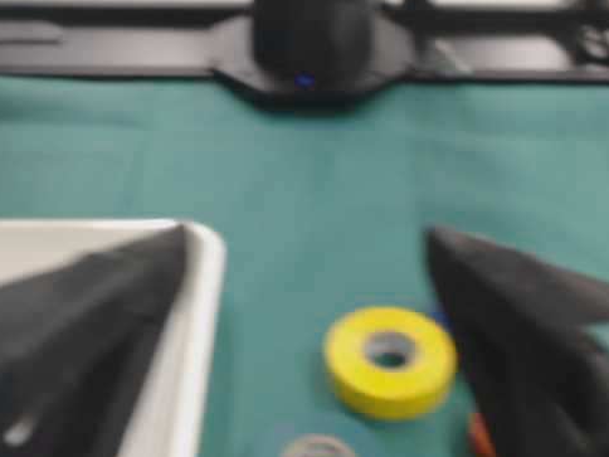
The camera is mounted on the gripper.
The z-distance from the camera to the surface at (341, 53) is 75 cm.
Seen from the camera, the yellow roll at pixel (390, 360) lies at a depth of 52 cm.
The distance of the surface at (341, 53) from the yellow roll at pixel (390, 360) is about 35 cm.
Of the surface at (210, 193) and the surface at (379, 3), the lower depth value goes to the surface at (210, 193).
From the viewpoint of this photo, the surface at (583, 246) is 61 cm away.
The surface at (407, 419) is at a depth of 48 cm.
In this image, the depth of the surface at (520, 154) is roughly 72 cm.
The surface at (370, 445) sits 44 cm from the camera.
